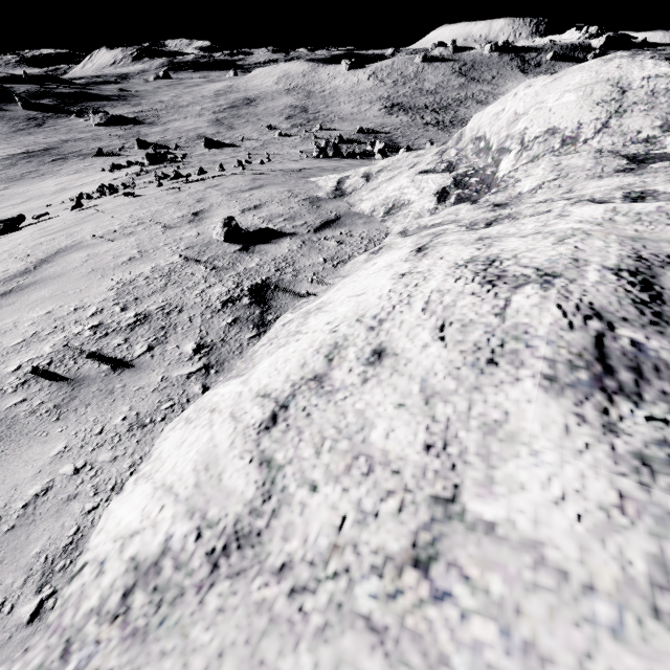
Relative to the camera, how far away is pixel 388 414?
1.24 metres

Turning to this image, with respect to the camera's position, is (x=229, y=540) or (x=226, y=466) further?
(x=226, y=466)

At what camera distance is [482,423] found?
1.10 metres

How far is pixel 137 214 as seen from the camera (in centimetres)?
678

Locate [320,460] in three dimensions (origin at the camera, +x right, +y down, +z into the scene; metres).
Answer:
(-0.05, 0.44, 1.19)

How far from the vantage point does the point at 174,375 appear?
6.73 feet

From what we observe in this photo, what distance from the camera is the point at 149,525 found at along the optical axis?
119 cm

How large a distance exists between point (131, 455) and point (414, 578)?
1358 millimetres

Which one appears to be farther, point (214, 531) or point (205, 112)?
point (205, 112)

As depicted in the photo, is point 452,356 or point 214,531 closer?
point 214,531

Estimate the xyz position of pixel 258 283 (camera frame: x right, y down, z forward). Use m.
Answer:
(-0.73, -0.49, 3.16)

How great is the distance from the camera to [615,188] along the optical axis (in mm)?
2633

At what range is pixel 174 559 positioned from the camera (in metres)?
1.08

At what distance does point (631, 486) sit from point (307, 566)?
89 cm

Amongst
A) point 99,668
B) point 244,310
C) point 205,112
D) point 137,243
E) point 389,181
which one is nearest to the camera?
point 99,668

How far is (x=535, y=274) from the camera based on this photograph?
152 cm

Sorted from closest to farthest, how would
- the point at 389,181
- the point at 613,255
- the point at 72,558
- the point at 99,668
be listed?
the point at 99,668 → the point at 72,558 → the point at 613,255 → the point at 389,181

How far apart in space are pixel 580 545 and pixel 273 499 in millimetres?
861

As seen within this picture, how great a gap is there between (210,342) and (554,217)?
2315 mm

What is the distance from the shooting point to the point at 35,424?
1.77m

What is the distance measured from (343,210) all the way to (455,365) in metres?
4.65

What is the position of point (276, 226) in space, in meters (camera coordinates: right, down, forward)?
(-0.84, -1.56, 4.84)

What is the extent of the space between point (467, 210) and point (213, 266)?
2787mm
